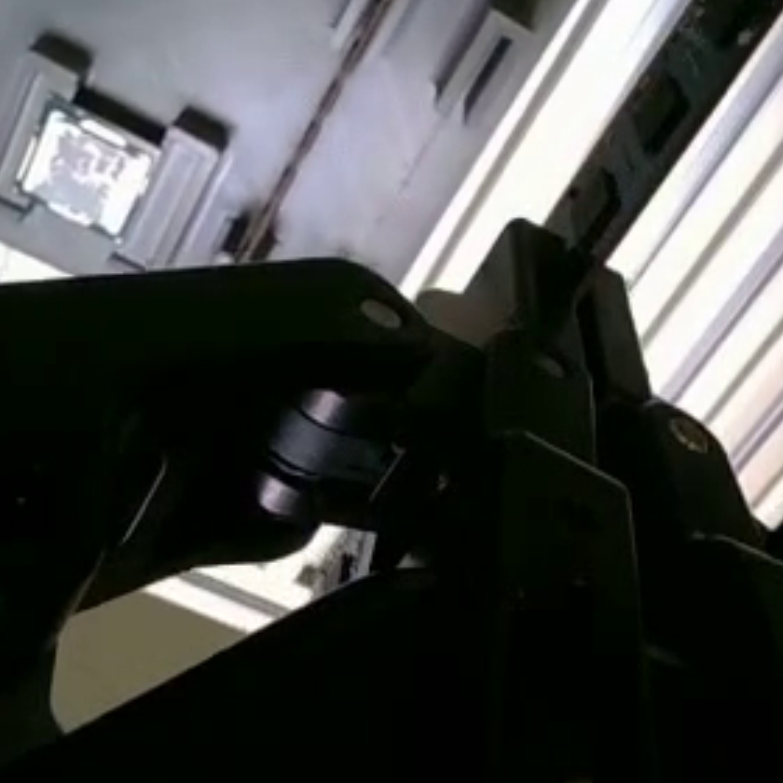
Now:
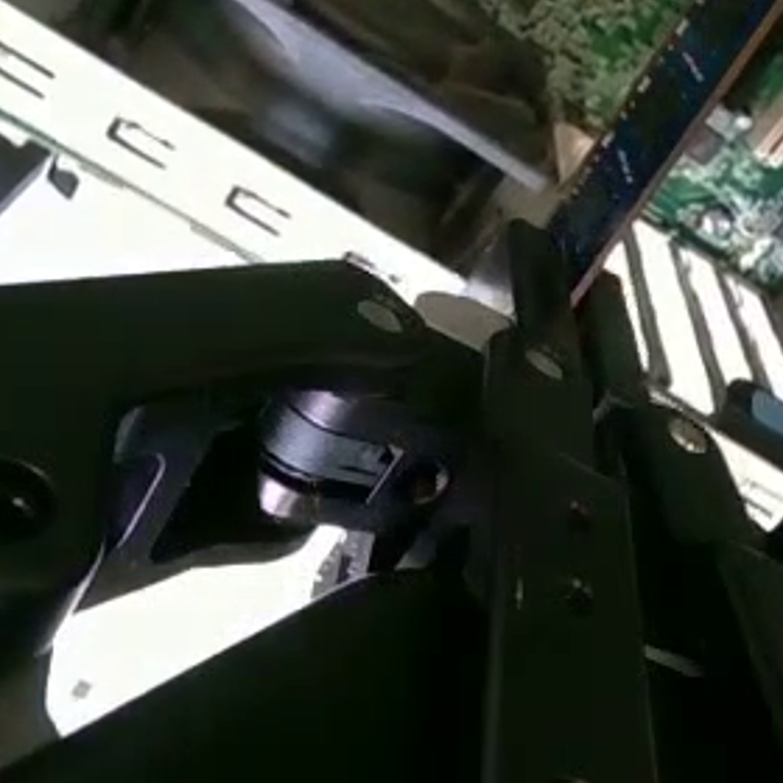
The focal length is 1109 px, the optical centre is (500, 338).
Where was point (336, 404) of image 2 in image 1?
moved
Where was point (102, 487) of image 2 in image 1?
on the gripper
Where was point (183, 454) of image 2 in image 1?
on the gripper
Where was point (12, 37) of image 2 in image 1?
out of view
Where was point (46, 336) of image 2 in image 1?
on the gripper
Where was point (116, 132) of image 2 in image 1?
out of view
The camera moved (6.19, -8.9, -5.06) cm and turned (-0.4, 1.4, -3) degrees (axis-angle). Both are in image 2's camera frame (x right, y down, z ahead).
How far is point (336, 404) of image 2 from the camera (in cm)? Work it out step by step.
Same point in image 1: it moved, so can't triangulate
Estimated depth ≈ 10.2 cm
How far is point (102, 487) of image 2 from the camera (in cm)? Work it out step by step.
Same point in image 1: it moves with the camera, so can't triangulate
Estimated depth ≈ 7.5 cm
